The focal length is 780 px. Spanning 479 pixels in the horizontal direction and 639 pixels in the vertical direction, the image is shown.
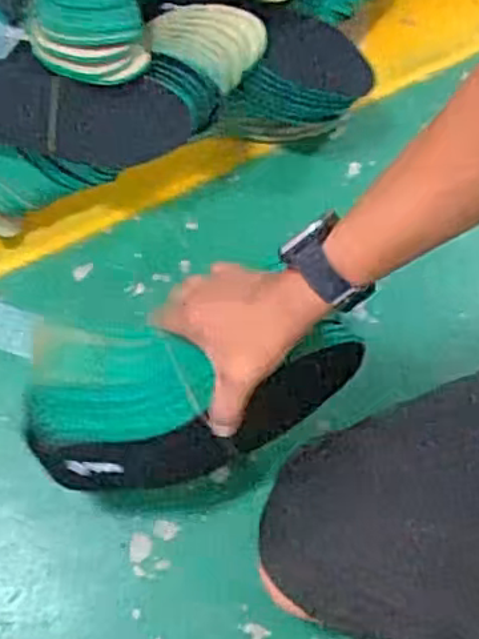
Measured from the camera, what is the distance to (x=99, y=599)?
65.1cm

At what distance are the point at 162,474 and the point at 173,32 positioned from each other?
1.421 feet

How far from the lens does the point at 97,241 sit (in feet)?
2.60

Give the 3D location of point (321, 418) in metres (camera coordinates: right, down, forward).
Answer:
(0.067, 0.082, 0.662)

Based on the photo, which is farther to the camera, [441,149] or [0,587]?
[0,587]

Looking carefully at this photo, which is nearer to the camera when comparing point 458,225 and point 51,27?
point 458,225

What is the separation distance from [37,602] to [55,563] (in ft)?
0.11

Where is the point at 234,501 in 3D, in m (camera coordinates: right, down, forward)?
(-0.005, 0.154, 0.679)

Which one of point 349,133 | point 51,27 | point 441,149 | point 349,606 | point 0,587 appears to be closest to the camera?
point 441,149

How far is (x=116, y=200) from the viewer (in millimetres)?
798

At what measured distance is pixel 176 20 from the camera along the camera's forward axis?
0.77 metres

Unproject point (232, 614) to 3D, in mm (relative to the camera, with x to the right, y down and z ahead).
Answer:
(-7, 237, 646)

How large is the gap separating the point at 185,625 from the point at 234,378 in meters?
0.23

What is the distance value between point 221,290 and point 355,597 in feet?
0.75

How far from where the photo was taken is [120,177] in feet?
2.58

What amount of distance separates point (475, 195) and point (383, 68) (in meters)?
0.47

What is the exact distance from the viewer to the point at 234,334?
0.54m

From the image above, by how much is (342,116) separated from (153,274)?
265mm

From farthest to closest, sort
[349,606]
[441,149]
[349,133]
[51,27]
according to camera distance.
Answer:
[349,133] → [51,27] → [349,606] → [441,149]

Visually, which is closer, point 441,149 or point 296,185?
point 441,149

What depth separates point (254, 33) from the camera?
76.1cm

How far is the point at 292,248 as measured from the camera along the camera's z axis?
0.52 meters

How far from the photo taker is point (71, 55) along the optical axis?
712 millimetres
